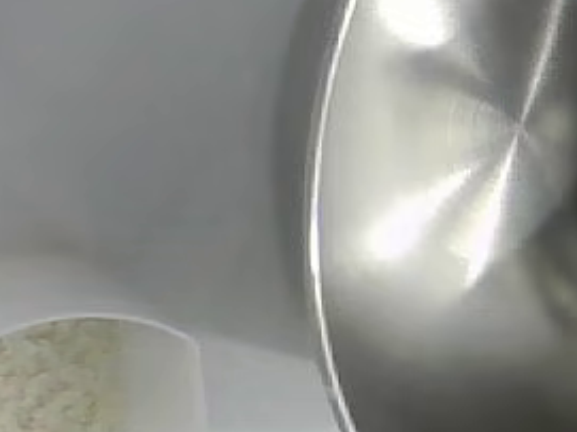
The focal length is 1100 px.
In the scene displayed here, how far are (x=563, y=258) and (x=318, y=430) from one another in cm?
9.1

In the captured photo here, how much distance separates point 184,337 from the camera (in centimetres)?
29.5

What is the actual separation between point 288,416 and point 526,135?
108mm

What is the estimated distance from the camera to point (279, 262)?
1.036ft

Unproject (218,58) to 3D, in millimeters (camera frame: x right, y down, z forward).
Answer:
(-18, -42, 298)

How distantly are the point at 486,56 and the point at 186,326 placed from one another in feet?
0.361

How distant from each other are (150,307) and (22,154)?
5.0 cm

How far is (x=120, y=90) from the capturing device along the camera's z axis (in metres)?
0.290

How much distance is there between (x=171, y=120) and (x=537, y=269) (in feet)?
0.350

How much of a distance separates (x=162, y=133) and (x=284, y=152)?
0.034 m

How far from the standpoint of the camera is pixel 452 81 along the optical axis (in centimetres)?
29.2

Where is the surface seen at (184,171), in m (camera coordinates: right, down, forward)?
(-0.027, -0.012, 0.300)

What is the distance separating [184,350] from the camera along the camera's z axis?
0.295 meters

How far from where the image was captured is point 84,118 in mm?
288

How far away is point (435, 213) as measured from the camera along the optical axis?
0.296 metres

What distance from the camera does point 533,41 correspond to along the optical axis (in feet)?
0.951

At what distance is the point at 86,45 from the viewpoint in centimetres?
28.5

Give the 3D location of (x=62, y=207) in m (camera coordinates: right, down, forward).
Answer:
(-0.056, -0.002, 0.290)
